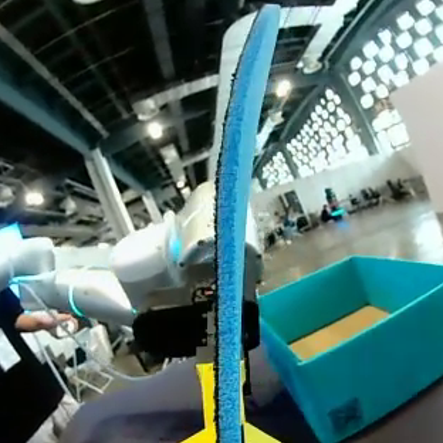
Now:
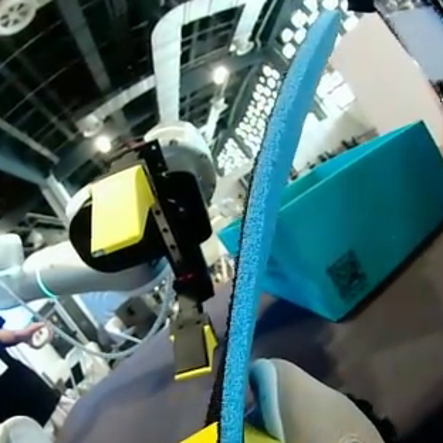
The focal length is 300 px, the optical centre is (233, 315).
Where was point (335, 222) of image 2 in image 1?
[350, 374]
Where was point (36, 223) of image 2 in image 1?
[72, 191]
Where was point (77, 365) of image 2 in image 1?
[82, 346]
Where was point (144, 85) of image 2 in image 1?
[206, 82]
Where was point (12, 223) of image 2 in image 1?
[48, 185]
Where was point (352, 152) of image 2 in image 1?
[393, 261]
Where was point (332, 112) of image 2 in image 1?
[384, 149]
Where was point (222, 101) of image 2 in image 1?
[279, 114]
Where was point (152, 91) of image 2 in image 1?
[213, 90]
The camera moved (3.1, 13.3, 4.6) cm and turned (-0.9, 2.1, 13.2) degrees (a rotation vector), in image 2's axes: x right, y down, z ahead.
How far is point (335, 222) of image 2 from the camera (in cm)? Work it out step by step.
Same point in image 1: (350, 374)
Lens distortion: too large to triangulate
Estimated depth ≈ 29.5 cm
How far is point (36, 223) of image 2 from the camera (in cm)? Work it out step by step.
Same point in image 1: (72, 191)
Lens distortion: too large to triangulate
Estimated depth ≈ 634.6 cm
